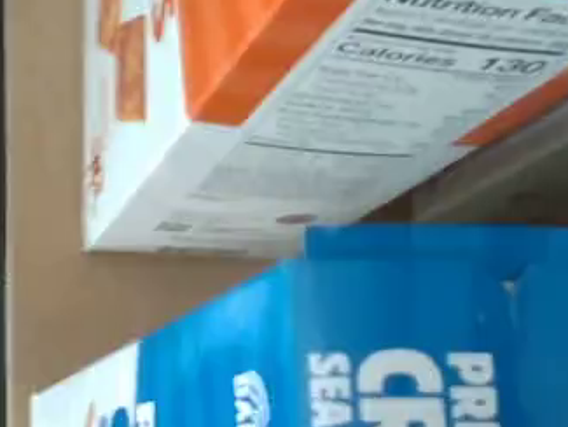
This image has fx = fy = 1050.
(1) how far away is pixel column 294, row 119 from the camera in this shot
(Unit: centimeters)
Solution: It's 21.6 centimeters away.
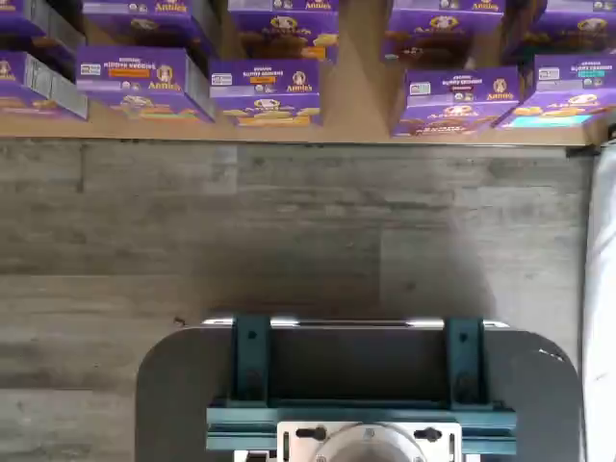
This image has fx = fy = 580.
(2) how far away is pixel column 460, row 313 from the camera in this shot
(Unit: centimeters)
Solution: It's 99.5 centimeters away.
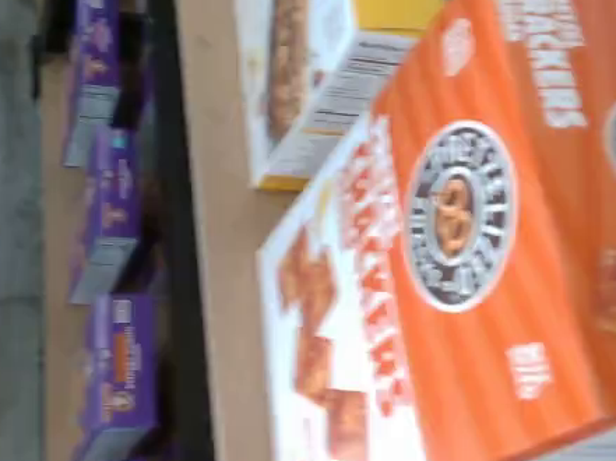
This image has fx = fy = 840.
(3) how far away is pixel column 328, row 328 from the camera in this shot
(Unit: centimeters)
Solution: It's 32.5 centimeters away.
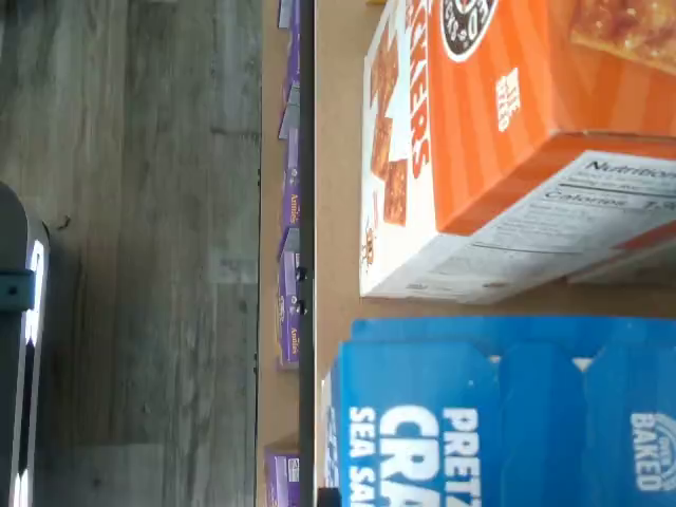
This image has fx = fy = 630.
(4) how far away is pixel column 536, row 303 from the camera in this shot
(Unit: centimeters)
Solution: It's 33.4 centimeters away.
